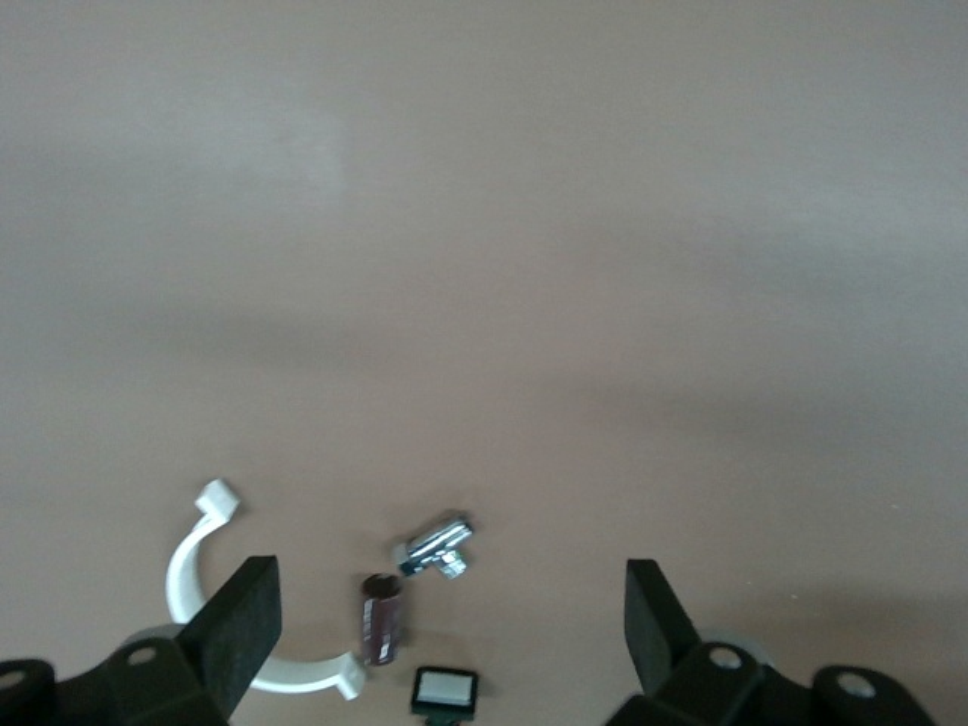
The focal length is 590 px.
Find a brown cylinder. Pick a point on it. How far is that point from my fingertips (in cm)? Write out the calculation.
Where the fingertips would meet: at (451, 591), depth ≈ 16.4 cm
Brown cylinder: at (381, 589), depth ≈ 43.0 cm
Ahead = object depth - fingertip depth = 43.0 - 16.4 = 26.6 cm
Right of the fingertips ≈ -6.8 cm
Down from the fingertips ≈ 9.9 cm
Distance = sqrt(ahead^2 + right^2 + down^2) = sqrt(26.6^2 + (-6.8)^2 + 9.9^2) = 29.2 cm
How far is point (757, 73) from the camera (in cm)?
33.6
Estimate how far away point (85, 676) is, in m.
0.106
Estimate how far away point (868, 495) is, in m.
0.407
